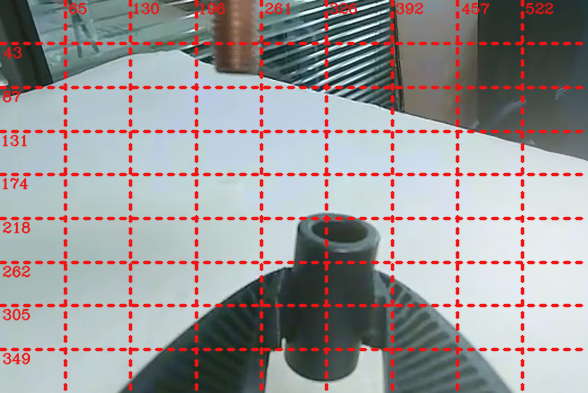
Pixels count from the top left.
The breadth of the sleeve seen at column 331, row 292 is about 2.3 centimetres.
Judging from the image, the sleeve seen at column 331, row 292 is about 4.3 centimetres long.
